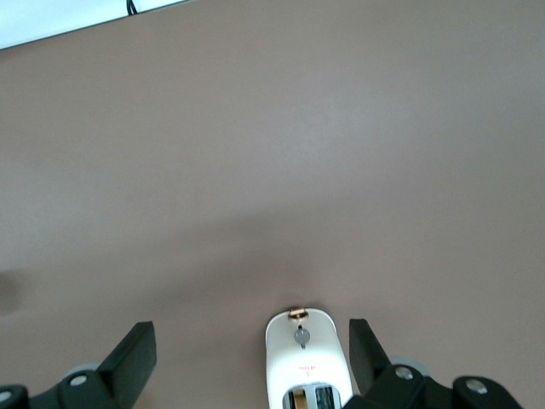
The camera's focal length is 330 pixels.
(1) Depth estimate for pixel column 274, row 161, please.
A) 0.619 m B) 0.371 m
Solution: A
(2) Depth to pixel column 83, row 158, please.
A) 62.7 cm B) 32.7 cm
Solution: A
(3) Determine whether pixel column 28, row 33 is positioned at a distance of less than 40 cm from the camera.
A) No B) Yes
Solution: A
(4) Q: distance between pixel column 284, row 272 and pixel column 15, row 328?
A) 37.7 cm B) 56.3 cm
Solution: B
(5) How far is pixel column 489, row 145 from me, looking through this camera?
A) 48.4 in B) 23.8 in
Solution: B
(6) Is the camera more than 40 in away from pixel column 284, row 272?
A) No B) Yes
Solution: A
